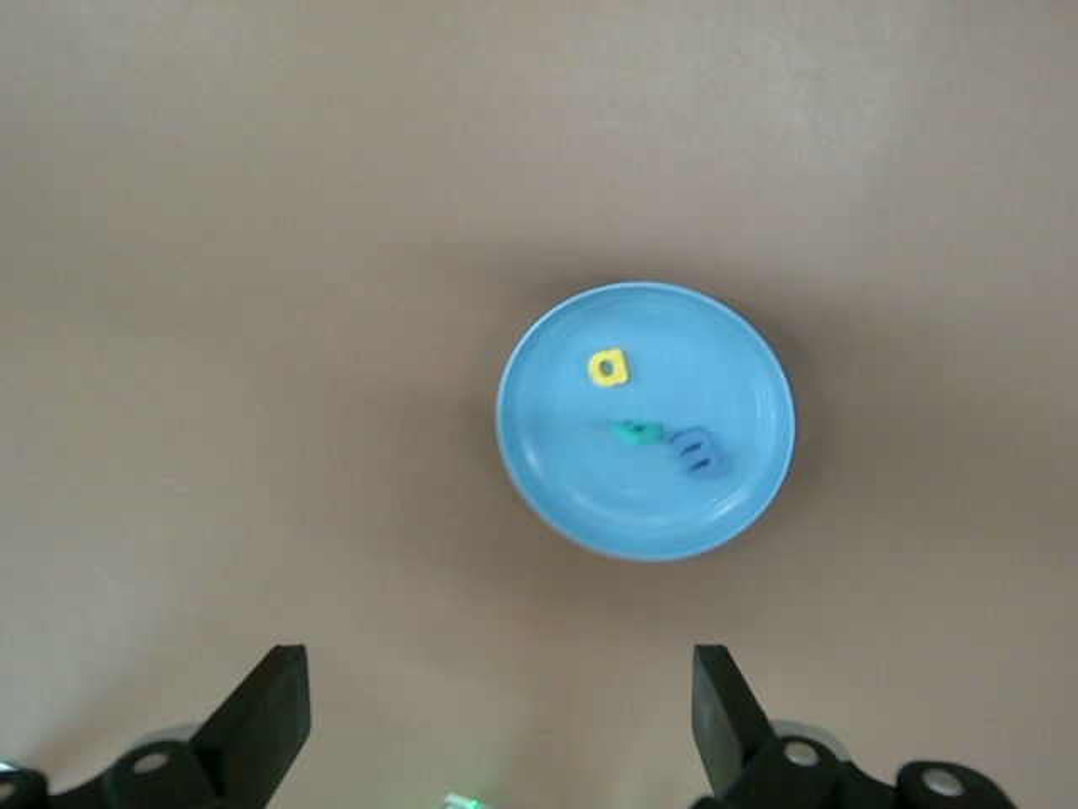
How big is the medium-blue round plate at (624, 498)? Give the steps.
Physical size: about 19.5 cm
Opposite edges: (497, 422), (794, 422)
Size in the image = 794 - 497 = 297 px
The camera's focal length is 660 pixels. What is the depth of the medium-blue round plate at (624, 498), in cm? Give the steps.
Depth = focal length * physical size / size in the image = 660 * 19.5 / 297 = 43.3 cm
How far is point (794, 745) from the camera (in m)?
0.107
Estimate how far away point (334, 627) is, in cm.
59.2
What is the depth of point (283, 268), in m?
0.483
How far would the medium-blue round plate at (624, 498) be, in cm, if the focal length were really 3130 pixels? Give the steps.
Depth = focal length * physical size / size in the image = 3130 * 19.5 / 297 = 205.5 cm
